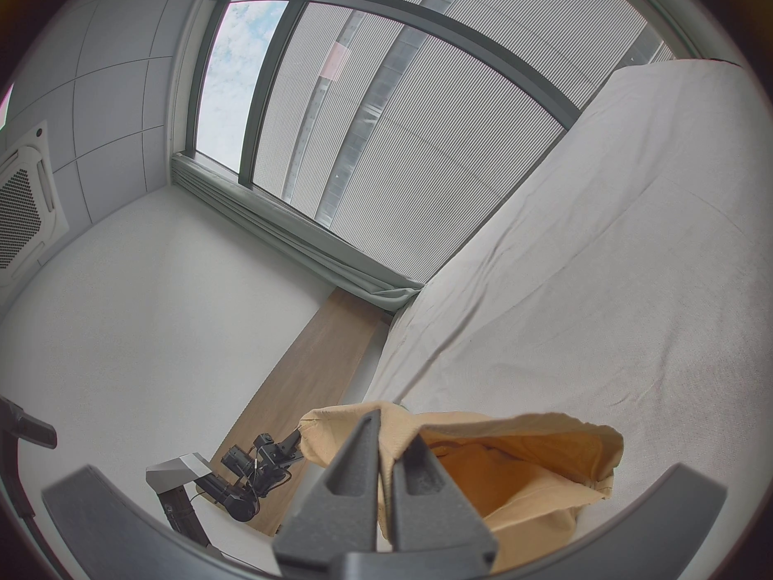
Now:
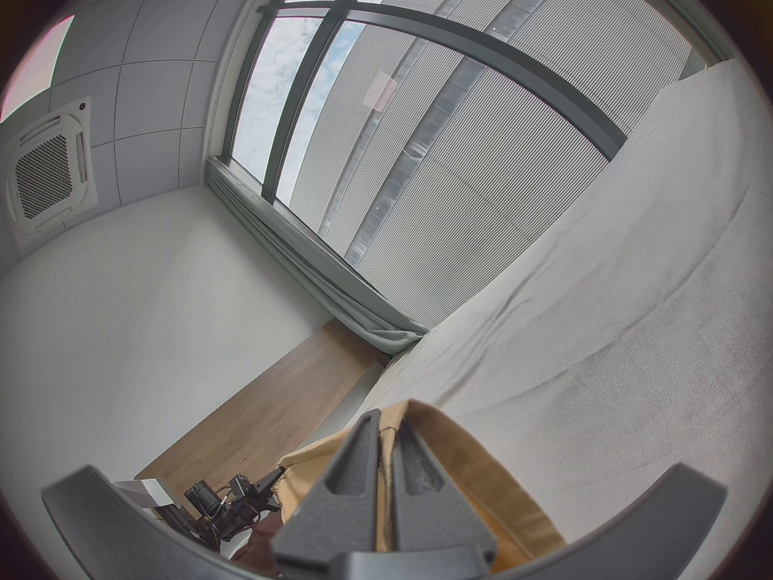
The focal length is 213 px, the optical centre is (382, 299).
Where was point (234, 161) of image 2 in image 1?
[199, 153]
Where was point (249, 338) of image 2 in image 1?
[264, 322]
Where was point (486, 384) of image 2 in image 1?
[493, 305]
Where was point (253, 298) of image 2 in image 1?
[256, 285]
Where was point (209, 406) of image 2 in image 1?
[247, 393]
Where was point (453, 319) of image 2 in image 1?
[447, 270]
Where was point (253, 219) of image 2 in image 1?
[236, 208]
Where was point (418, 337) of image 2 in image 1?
[416, 291]
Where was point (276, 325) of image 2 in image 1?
[285, 305]
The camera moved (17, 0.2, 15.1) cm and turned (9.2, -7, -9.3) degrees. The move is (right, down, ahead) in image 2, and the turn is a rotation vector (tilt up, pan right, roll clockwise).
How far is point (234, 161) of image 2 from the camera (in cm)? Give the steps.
Same point in image 1: (199, 153)
Lens distortion: too large to triangulate
Estimated depth ~ 164.1 cm
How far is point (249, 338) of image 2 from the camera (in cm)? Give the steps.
Same point in image 1: (264, 322)
Lens distortion: too large to triangulate
Estimated depth ~ 109.8 cm
